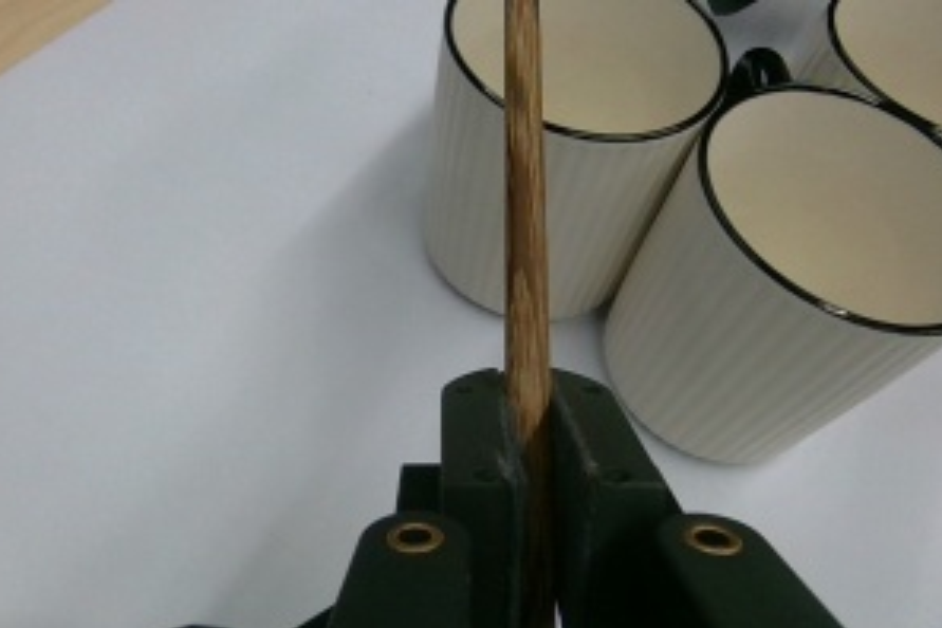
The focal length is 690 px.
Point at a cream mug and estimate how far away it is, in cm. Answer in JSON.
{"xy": [826, 258], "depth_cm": 24.6}
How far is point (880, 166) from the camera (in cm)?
21.3
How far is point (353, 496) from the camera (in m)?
0.228
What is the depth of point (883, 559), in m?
0.240
